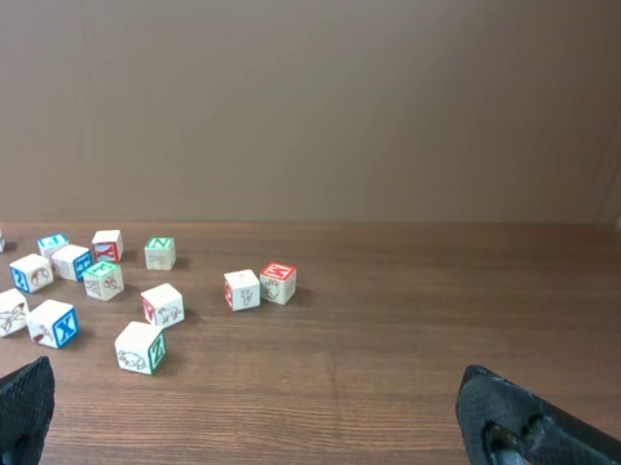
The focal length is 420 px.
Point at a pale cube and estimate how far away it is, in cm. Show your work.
Position in the image: (5, 305)
Edges: (1, 294), (15, 331)
Size in the image = √((15 - 1)² + (331 - 294)²) = 40 px
True size ≈ 3.8 cm
Depth = focal length × true size / size in the image = 420 × 3.8 / 40 = 39.9 cm
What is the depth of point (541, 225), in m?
0.625
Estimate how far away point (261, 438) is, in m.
0.295
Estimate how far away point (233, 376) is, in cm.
34.8
